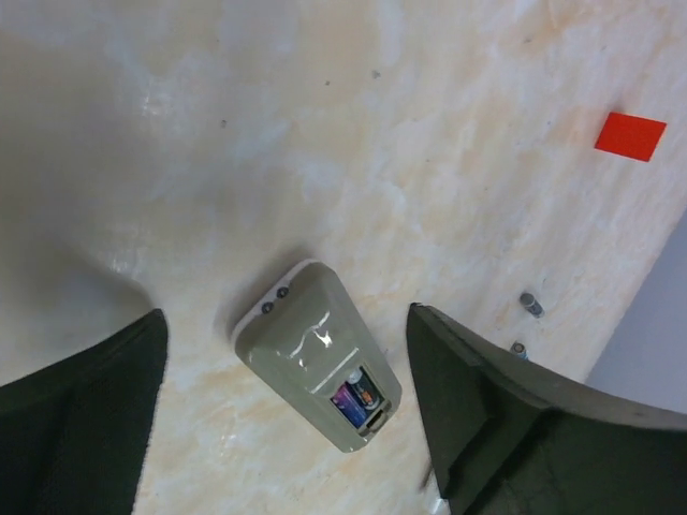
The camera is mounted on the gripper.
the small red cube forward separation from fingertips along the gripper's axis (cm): 18
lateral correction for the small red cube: right
